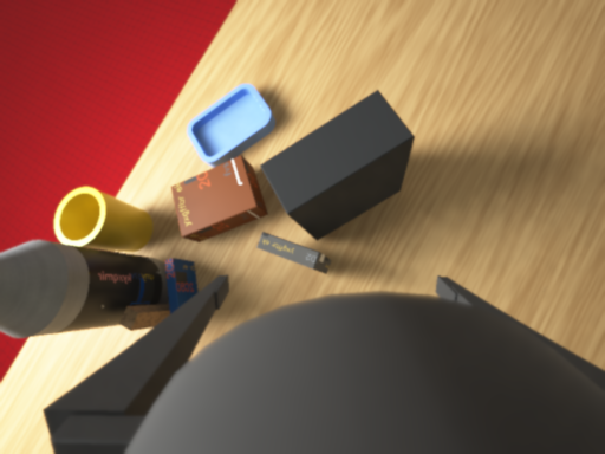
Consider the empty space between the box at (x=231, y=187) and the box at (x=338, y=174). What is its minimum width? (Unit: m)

0.029

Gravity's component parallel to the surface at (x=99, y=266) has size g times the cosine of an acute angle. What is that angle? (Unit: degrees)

0

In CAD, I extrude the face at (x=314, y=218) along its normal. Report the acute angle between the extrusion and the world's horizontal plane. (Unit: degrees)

0

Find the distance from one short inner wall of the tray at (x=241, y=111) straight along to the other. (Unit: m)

0.074

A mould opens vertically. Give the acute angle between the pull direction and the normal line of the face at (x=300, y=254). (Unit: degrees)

0

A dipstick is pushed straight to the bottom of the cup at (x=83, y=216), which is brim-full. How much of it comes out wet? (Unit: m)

0.060

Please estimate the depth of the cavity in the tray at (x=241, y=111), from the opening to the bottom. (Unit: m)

0.010

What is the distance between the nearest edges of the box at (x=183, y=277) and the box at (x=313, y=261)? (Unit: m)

0.087

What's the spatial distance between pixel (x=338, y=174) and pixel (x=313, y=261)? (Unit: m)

0.065

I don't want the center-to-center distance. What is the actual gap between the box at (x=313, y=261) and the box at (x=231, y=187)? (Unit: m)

0.034

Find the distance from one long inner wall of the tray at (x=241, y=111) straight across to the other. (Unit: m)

0.047

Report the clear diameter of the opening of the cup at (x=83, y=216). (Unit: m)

0.044

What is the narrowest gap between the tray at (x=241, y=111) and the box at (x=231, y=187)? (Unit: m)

0.015

